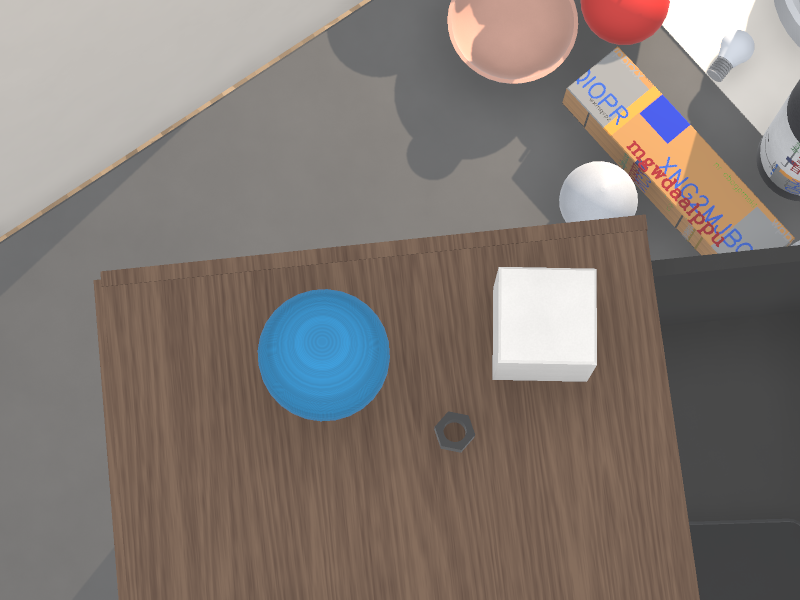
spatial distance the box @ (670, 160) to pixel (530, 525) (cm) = 59
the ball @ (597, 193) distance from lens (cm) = 138
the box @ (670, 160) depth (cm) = 140
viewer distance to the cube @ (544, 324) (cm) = 84
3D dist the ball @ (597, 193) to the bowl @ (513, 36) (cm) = 16
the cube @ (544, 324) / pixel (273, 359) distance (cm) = 12
